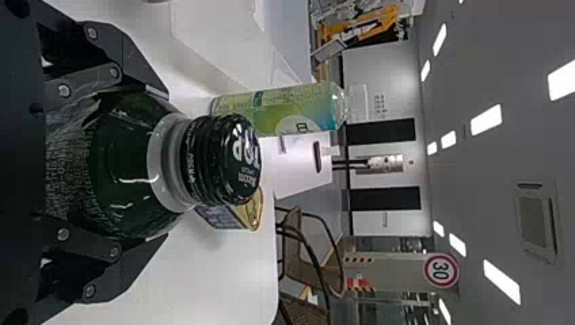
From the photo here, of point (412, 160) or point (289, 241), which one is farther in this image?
point (412, 160)

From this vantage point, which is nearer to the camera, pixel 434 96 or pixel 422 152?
pixel 434 96

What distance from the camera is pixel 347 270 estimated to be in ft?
24.764

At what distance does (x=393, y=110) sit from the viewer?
34.080 feet

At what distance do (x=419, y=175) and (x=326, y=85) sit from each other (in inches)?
418.95

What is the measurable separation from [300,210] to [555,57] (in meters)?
2.871

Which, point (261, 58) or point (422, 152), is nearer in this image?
point (261, 58)

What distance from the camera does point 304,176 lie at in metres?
1.264

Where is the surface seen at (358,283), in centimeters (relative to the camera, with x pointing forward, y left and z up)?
(422.7, -95.8, -177.0)

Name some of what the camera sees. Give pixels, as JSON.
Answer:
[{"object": "bottle", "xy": [125, 159]}]

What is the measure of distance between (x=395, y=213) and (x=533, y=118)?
7.373 metres

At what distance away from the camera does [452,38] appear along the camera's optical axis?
6184mm

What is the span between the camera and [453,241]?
700.0 cm

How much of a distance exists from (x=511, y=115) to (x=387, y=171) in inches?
264.51

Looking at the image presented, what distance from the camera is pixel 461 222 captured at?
20.407 feet

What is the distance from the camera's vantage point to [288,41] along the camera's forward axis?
0.543 meters

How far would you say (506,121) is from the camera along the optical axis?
3.887 metres

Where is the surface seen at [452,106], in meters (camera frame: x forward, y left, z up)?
(6.566, -3.589, 1.232)
